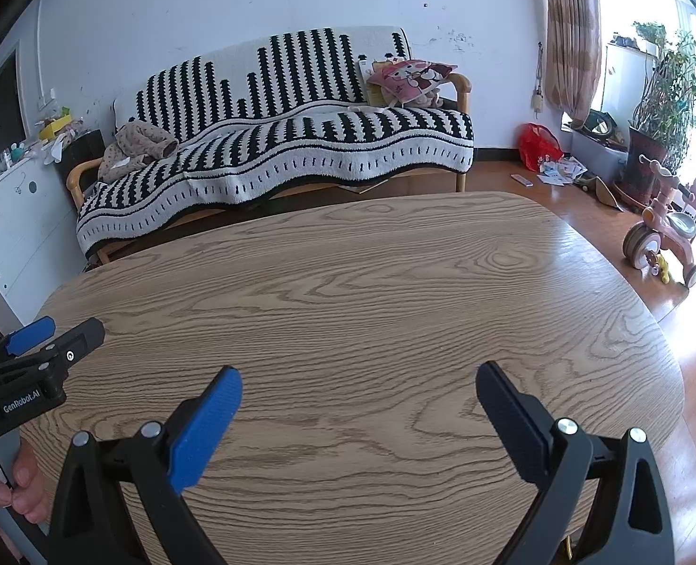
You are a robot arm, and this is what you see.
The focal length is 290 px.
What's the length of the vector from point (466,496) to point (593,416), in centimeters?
14.9

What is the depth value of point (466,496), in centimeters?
15.9

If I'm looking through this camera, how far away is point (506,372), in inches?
9.2

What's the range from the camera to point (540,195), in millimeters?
1415

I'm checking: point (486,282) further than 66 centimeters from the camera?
No

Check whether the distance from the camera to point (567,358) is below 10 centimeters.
No

